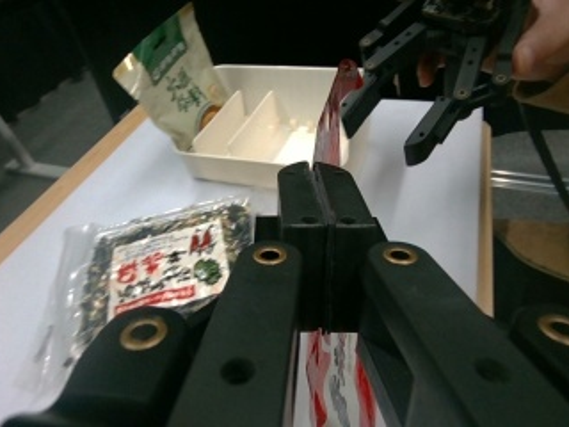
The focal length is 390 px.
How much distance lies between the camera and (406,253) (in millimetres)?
80

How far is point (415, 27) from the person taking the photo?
0.26m

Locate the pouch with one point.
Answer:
(336, 98)

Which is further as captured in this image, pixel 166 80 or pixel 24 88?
pixel 24 88

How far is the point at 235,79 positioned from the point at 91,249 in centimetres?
28.4

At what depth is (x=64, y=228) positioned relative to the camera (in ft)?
1.57

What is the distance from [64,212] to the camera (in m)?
0.50

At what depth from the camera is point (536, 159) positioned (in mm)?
1380

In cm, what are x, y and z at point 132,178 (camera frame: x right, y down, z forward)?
(-20.9, -4.8, 53.1)

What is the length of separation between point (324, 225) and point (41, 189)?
6.407 ft

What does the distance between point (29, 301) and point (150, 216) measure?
153 mm

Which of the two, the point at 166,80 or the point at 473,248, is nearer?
the point at 473,248

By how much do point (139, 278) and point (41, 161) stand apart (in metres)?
1.84

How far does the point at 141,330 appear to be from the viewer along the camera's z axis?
0.203 ft

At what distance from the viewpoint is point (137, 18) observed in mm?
1362

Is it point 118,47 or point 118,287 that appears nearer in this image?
point 118,287

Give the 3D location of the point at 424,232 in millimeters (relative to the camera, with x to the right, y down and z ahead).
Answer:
(143, 19, 394)

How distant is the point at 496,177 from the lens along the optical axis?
1345 millimetres
